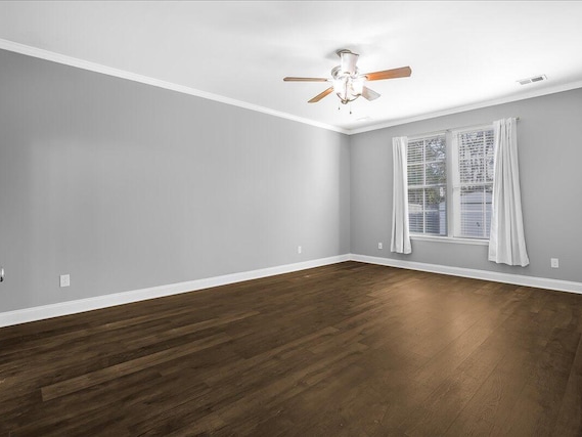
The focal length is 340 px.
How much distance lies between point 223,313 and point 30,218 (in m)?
2.05

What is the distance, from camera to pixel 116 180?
3847 millimetres

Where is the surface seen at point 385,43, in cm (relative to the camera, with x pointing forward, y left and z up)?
(321, -89, 166)

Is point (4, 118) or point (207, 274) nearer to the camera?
point (4, 118)

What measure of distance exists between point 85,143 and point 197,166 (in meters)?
1.29

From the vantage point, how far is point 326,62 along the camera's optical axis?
3633mm

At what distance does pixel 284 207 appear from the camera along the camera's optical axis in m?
5.60

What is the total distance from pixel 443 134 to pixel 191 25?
13.6ft

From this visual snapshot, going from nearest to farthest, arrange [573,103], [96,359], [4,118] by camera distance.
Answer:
[96,359] < [4,118] < [573,103]

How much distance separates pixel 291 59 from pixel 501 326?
130 inches

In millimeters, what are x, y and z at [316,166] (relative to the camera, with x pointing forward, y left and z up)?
(6149, -465, 940)

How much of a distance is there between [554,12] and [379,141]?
362 centimetres

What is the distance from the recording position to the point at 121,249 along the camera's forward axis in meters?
3.87

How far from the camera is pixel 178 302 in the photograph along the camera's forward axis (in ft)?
12.9

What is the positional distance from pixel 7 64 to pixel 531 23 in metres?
4.69

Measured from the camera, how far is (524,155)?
4547 millimetres

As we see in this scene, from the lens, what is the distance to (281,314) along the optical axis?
3479 mm

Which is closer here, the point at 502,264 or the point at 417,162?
the point at 502,264

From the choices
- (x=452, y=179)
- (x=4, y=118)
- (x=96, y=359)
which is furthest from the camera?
(x=452, y=179)

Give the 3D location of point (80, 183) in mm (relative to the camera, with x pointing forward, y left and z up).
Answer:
(3612, 2184, 361)

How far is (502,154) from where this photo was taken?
4.65m

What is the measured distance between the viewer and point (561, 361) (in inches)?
92.6

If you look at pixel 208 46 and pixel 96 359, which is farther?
pixel 208 46
